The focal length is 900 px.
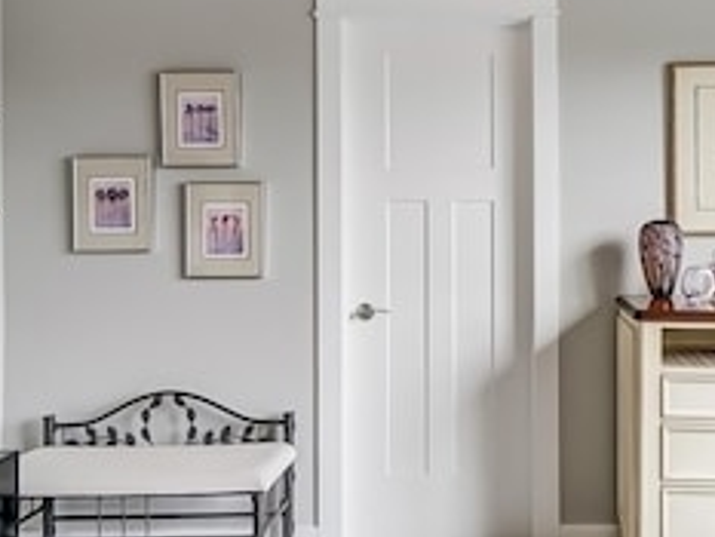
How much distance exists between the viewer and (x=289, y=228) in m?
3.35

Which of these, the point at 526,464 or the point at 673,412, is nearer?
the point at 673,412

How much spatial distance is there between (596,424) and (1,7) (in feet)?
8.60

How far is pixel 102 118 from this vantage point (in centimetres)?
344

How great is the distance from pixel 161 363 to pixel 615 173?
1.78 metres

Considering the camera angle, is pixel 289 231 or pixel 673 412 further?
pixel 289 231

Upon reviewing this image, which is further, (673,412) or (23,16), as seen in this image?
(23,16)

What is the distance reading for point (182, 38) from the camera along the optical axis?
337cm

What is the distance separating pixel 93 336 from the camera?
3.49 m

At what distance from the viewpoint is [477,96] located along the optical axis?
10.7ft

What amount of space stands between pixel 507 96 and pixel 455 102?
19cm

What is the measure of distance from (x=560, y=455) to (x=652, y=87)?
138cm

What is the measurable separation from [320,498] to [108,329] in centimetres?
98

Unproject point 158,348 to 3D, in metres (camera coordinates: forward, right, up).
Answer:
(3.46, -0.68, -0.28)

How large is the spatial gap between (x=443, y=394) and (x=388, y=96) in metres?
1.12

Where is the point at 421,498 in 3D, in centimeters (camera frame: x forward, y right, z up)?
(339, 26, -84)

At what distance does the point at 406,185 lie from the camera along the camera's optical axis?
3350 millimetres

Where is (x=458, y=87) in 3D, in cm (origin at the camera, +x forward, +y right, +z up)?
(328, 39, 67)

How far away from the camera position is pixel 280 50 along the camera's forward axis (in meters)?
3.31

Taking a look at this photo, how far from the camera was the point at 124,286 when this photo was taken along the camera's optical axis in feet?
11.4

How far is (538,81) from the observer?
314cm
